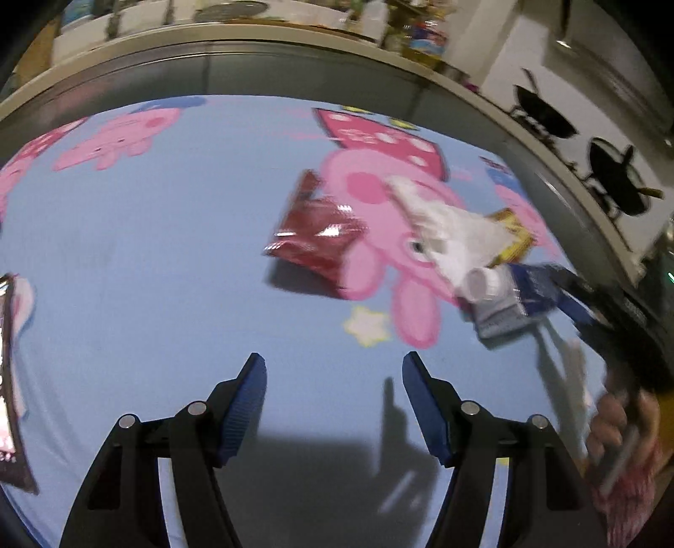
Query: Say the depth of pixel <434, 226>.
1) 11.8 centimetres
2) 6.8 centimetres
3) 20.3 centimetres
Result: 3)
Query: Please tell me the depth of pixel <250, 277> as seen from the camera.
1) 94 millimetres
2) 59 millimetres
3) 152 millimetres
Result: 3)
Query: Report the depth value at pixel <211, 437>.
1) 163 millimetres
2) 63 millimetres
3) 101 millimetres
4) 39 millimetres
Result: 2)
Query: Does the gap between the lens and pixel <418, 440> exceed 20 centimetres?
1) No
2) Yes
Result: 1)
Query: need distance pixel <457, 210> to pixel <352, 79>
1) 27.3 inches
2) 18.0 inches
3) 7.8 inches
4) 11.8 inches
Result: 1)
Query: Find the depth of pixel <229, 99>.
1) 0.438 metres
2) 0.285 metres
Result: 2)
